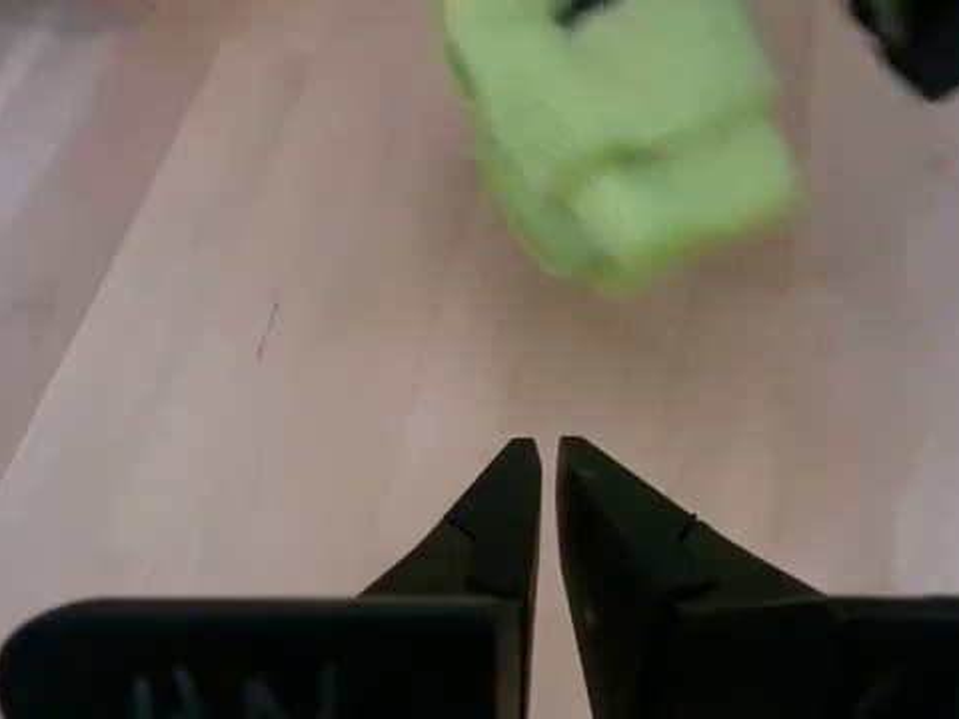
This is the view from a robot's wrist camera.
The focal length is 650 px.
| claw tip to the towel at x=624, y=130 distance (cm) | 9.7 |
